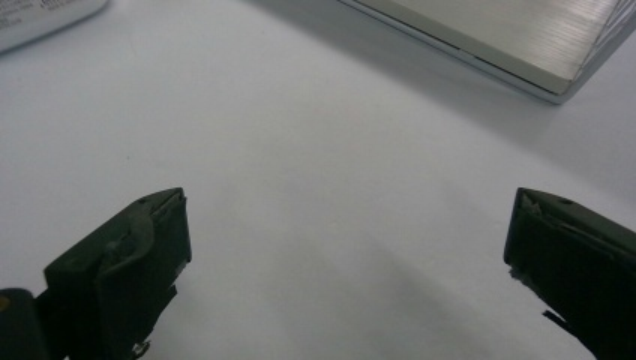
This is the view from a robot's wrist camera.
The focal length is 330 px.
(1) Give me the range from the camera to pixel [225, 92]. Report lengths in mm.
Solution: 178 millimetres.
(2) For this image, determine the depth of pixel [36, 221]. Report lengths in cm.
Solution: 13.5 centimetres.
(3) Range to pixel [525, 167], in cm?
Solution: 15.7 centimetres.
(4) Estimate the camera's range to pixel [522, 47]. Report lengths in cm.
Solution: 18.4 centimetres.
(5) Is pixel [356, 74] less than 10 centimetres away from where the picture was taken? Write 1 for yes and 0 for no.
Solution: 0
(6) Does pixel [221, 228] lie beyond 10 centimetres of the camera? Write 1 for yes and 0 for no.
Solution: 1
